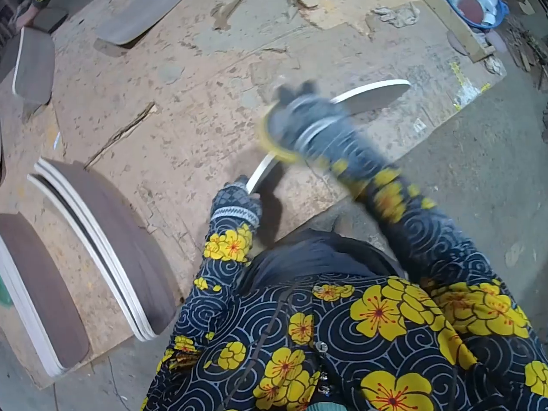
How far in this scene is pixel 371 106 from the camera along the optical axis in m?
0.643

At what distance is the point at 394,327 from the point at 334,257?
0.663 feet

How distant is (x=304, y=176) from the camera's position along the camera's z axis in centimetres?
64.0

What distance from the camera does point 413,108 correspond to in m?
0.654

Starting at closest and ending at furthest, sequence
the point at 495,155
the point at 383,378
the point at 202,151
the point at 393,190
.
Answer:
the point at 383,378
the point at 393,190
the point at 202,151
the point at 495,155

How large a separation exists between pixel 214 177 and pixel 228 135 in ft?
0.358

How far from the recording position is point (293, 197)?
642mm

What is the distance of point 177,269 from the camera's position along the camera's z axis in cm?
62.2

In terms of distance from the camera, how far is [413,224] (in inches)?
11.66

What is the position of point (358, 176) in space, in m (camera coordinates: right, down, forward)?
(0.105, -0.037, 0.322)

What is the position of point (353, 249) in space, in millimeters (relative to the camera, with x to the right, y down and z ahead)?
(137, 76, 445)

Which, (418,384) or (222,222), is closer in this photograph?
(418,384)

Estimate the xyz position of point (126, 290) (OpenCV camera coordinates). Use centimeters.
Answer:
(-28.9, 16.3, 44.3)

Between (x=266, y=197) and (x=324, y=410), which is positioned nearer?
(x=324, y=410)

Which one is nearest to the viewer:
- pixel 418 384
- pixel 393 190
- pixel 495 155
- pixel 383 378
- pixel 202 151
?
pixel 418 384

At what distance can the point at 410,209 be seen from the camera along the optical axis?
0.300 m

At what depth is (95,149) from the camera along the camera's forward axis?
61.1cm

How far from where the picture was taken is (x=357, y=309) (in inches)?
9.85

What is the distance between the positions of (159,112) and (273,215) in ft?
1.324

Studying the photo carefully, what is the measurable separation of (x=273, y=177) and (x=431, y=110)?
518 millimetres

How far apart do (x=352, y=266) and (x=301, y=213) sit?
27.4 centimetres

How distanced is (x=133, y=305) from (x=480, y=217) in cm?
197.6

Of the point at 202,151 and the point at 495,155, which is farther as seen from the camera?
the point at 495,155
